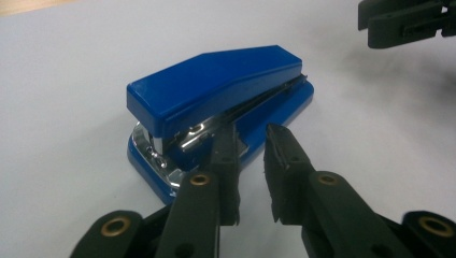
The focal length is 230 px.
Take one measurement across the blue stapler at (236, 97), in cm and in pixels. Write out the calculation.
True size ≈ 12.0 cm
Edges: (128, 154), (301, 64)
Size in the image = √((301 − 128)² + (154 − 64)²) = 195 px
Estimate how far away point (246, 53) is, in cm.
12.9
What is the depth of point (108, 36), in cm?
19.9
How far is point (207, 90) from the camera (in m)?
0.097
